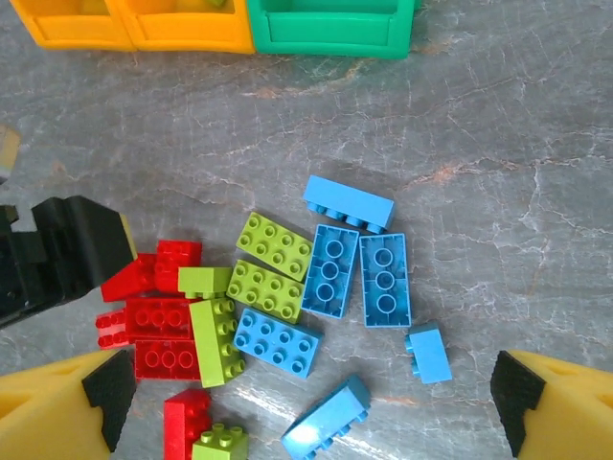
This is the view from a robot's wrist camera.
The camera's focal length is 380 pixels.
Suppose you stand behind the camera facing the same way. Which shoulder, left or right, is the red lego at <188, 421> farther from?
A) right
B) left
A) right
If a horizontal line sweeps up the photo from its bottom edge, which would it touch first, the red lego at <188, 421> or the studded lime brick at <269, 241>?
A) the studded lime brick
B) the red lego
B) the red lego
